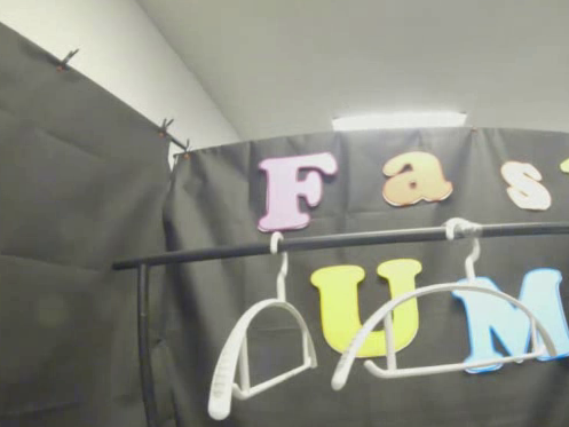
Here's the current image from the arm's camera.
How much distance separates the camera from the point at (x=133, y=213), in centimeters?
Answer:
About 128.5 centimeters.
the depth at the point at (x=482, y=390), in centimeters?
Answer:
About 82.8 centimeters.
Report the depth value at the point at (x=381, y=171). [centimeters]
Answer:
About 137.2 centimeters.
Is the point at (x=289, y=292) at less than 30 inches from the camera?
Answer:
No.
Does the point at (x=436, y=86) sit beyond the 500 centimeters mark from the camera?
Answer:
No.
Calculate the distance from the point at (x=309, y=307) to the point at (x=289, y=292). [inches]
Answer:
About 3.7 inches.
